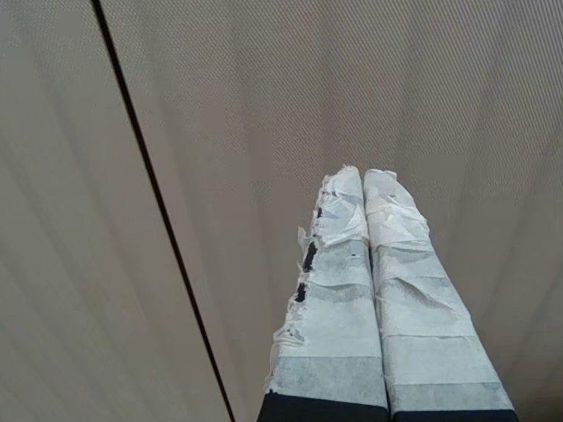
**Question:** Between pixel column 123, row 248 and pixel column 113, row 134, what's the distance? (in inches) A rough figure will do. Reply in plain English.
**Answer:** distance from pixel column 123, row 248 to pixel column 113, row 134 is roughly 4 in

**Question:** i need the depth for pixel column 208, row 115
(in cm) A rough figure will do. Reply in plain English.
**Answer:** The distance from the camera to pixel column 208, row 115 is 28 cm.

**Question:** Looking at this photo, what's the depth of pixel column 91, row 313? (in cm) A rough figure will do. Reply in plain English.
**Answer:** The distance from the camera to pixel column 91, row 313 is 42 cm.

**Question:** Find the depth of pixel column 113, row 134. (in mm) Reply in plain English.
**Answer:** In this image, the depth of pixel column 113, row 134 is roughly 296 mm.

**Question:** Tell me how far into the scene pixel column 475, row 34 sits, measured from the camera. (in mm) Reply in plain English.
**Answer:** From the viewpoint of this photo, pixel column 475, row 34 is 241 mm away.

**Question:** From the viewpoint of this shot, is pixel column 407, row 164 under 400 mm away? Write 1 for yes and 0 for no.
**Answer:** 1

